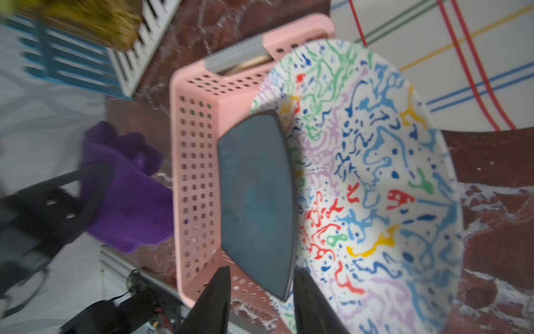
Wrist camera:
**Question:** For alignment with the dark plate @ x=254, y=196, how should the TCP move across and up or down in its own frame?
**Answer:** left: 1.0cm / down: 4.4cm

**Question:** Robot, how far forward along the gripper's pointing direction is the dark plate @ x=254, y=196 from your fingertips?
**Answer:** 12.8cm

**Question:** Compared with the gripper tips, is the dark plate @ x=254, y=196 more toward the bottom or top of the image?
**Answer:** top

